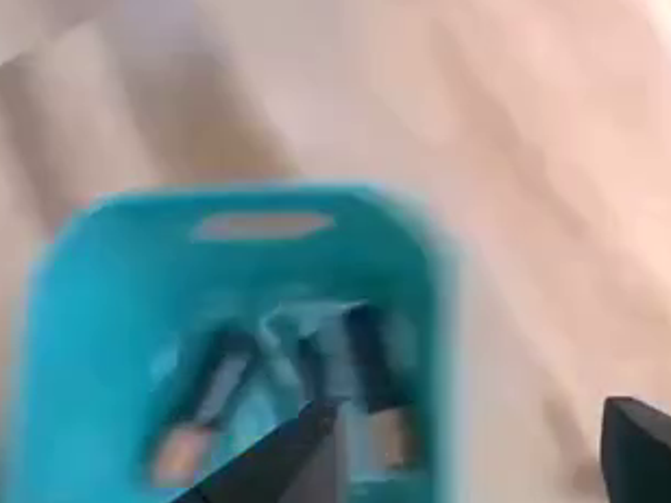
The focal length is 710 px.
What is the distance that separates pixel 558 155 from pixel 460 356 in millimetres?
75

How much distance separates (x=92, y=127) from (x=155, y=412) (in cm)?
10.8

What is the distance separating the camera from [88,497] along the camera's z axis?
18.9 centimetres

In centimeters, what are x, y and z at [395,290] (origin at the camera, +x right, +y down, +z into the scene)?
(1.8, 1.2, 20.7)

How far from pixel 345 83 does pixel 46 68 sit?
111 mm

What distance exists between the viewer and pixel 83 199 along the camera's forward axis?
25.7cm

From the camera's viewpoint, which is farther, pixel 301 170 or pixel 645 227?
pixel 301 170

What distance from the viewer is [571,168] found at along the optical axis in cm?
22.8

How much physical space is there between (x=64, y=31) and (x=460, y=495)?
219mm

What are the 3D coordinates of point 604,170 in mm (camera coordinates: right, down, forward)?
(89, -26, 226)

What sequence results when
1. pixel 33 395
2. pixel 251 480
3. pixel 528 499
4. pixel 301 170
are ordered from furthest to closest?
pixel 301 170 → pixel 528 499 → pixel 33 395 → pixel 251 480

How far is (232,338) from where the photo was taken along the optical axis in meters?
0.221

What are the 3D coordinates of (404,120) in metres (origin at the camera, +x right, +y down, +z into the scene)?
(0.024, -0.044, 0.244)

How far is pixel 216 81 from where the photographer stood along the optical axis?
0.859 feet

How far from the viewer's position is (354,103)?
0.819 ft

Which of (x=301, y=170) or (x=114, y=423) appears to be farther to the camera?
(x=301, y=170)

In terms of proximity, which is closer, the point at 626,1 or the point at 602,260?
the point at 602,260

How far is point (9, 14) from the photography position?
287mm

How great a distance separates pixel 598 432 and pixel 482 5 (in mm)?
152

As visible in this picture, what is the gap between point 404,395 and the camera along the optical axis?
0.203 metres

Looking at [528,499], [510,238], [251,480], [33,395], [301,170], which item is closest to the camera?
[251,480]

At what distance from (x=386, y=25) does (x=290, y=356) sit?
12.3cm

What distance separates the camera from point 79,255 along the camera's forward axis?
185mm
